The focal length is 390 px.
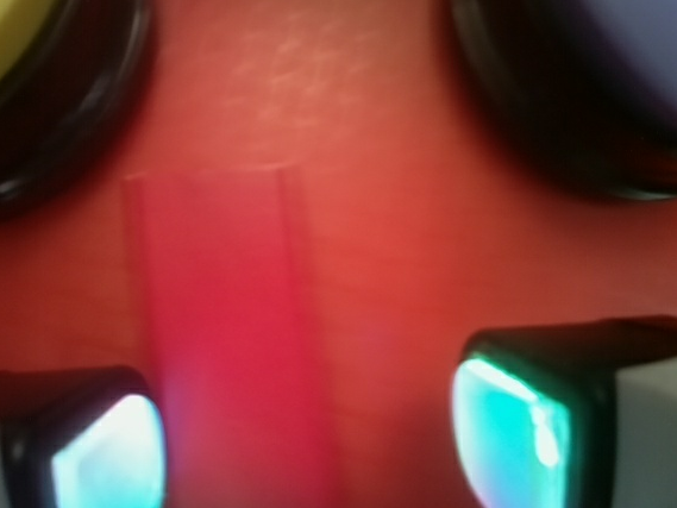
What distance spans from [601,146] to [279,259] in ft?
0.223

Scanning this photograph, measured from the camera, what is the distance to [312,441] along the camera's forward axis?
0.256ft

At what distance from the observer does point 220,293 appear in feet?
0.245

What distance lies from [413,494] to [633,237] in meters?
0.079

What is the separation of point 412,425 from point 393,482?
0.041ft

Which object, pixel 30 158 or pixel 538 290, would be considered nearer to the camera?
pixel 30 158

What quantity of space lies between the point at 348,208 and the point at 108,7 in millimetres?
62

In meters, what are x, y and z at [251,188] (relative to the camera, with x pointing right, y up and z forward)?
(-0.017, 0.013, 0.076)

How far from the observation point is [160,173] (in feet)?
0.256

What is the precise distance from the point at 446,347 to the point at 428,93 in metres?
0.057

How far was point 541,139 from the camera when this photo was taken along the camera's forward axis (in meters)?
0.084

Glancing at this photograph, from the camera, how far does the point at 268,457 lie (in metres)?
0.075

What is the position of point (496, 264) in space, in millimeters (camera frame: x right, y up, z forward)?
(35, -2, 89)

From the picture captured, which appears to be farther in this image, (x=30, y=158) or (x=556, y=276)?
(x=556, y=276)

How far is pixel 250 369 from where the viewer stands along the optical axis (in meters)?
0.075

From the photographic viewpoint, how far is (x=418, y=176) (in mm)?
87

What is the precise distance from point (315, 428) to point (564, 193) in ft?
0.252

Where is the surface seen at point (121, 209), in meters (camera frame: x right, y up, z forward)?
(-0.044, 0.009, 0.077)

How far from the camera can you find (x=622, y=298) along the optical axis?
0.093 metres

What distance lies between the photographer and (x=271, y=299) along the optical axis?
76 millimetres
